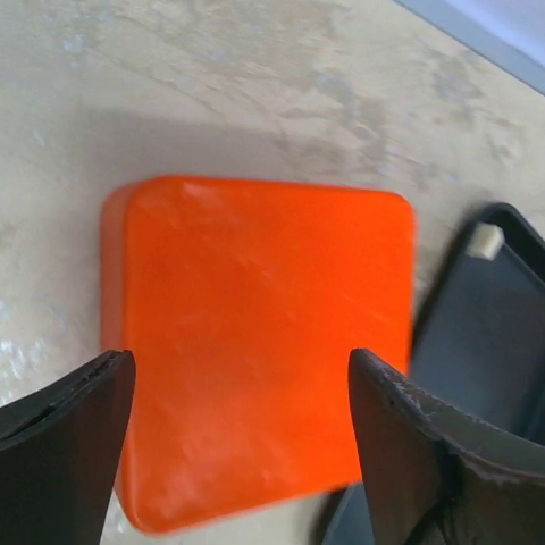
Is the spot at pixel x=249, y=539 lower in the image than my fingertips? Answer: Yes.
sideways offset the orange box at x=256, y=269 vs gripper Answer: Roughly 0.3 centimetres to the right.
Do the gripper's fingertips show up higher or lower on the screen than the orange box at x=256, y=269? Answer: The gripper's fingertips are lower in the 2D image.
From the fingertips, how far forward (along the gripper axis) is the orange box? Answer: 9.6 centimetres more.
